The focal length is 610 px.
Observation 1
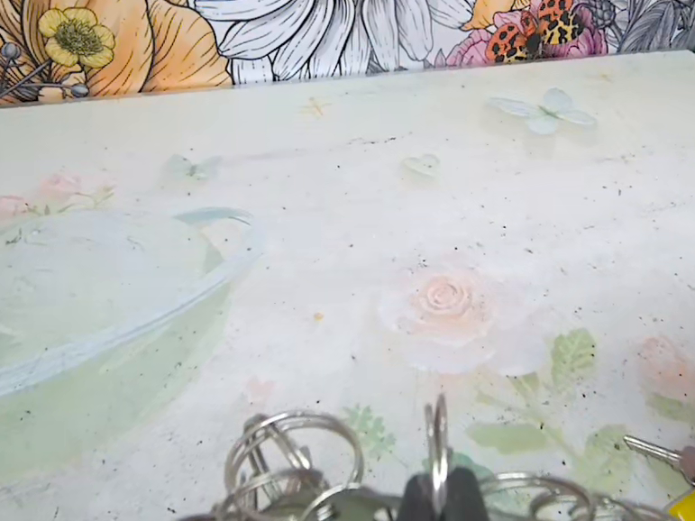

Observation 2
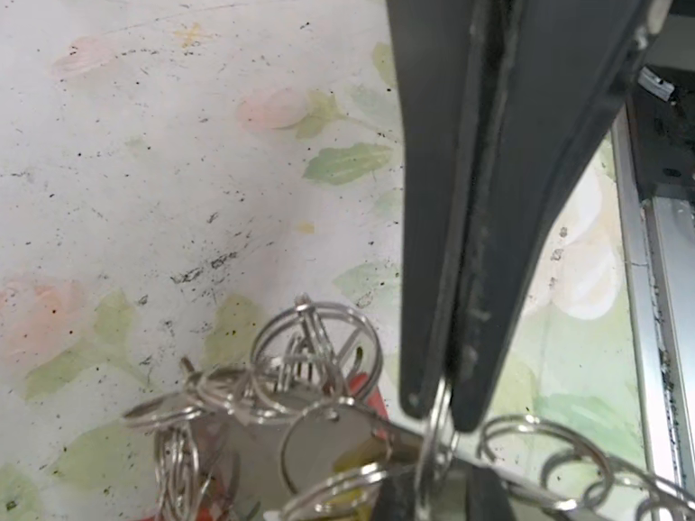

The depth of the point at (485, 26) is seven centimetres.
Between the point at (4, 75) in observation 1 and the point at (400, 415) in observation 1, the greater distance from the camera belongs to the point at (4, 75) in observation 1.
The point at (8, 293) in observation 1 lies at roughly forty-two centimetres from the camera.
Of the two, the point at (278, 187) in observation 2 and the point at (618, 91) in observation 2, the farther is the point at (278, 187) in observation 2.
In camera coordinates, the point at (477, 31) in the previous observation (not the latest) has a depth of seventy-two centimetres.
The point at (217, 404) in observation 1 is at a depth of thirty-seven centimetres.
